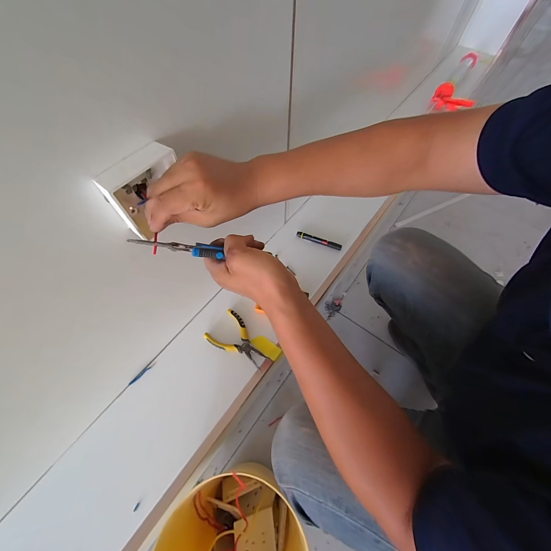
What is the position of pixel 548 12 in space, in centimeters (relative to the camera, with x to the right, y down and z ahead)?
(155.5, -150.0, 141.2)

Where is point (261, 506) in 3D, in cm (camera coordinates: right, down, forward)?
(-3.1, 51.6, 55.3)

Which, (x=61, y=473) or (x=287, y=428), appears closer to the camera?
(x=287, y=428)

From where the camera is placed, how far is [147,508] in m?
0.451

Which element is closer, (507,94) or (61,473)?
(61,473)

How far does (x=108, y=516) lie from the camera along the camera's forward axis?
443 mm

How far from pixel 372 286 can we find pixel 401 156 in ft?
0.960

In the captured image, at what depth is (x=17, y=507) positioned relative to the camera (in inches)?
17.23

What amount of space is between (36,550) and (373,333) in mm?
845

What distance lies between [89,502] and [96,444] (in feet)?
0.291

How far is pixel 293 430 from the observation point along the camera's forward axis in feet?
1.103

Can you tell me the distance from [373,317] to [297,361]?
0.615 metres

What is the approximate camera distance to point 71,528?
0.428 m

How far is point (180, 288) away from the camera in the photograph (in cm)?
62.0

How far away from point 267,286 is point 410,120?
26.7 centimetres

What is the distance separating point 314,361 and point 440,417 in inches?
13.68

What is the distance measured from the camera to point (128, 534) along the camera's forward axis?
1.414 feet

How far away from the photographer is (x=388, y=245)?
0.492m

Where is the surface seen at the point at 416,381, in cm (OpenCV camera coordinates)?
(39.9, 30.1, 70.0)

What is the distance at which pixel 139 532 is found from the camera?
43.5 centimetres

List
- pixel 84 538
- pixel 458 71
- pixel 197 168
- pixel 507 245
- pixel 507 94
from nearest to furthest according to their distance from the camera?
pixel 197 168 → pixel 84 538 → pixel 507 245 → pixel 458 71 → pixel 507 94

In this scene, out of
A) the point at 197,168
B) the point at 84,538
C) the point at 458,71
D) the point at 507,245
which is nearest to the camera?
the point at 197,168

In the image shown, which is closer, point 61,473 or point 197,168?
point 197,168
